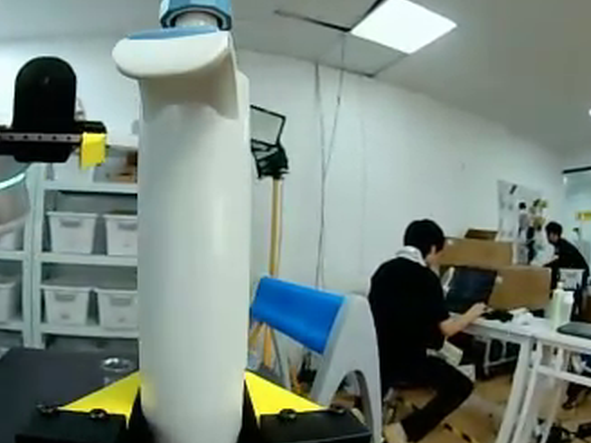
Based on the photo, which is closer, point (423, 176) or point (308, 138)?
point (308, 138)

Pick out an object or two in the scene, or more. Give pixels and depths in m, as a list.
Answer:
- pipette (192, 286): 0.072 m

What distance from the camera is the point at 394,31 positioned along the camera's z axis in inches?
99.77

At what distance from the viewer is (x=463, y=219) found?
3.77 m

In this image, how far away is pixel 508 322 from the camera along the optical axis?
65.23 inches

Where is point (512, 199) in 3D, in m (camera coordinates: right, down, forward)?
(2.720, -0.284, 4.163)

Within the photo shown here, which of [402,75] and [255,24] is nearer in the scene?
[255,24]

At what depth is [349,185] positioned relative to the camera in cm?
318.2

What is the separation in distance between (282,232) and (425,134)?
184.5cm

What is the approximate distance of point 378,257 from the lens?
326.2 centimetres

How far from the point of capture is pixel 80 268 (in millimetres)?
2164

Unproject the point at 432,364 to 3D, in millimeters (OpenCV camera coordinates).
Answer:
(728, 688, 1750)

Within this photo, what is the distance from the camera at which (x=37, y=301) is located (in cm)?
174.0

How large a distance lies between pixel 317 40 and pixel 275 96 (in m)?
0.57

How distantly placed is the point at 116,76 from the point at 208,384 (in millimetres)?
2920

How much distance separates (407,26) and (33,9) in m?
2.64

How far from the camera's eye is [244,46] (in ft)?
9.29

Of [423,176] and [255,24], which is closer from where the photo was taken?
[255,24]
